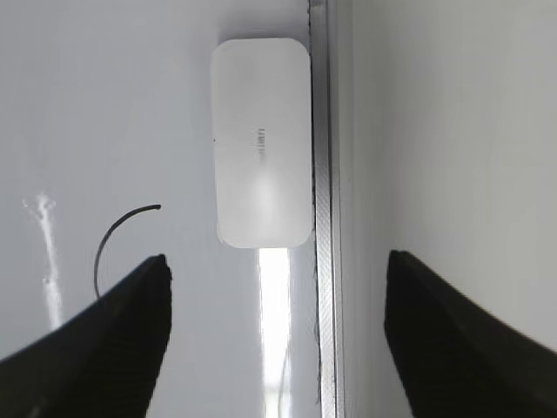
When you look at this picture and think about how far things are from the camera, which would you say is nearer, point (471, 317) or point (373, 271)?
(A) point (373, 271) (B) point (471, 317)

B

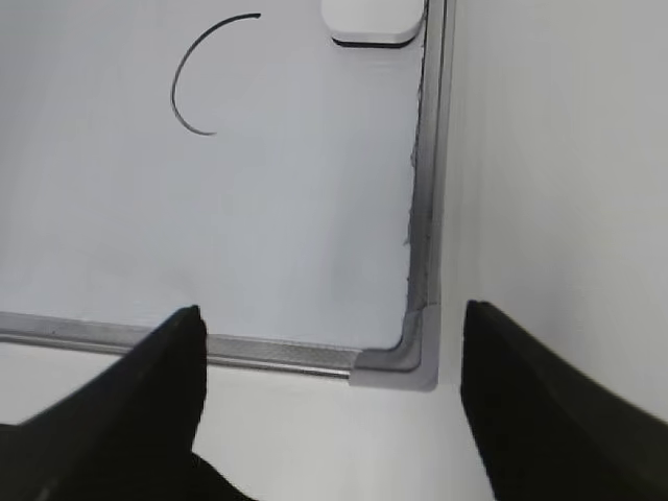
When you look at this picture and think about how far things are from the camera, which would you say is nearer, point (271, 367) or point (16, 80)?
(A) point (16, 80) (B) point (271, 367)

B

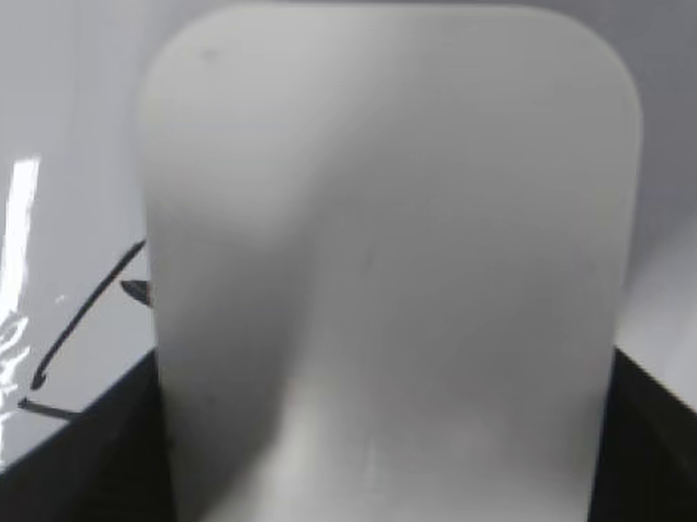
When you look at this picture and think about how far things are from the camera, which would you say is nearer, point (40, 14) or point (444, 404)?
(A) point (40, 14) (B) point (444, 404)

B

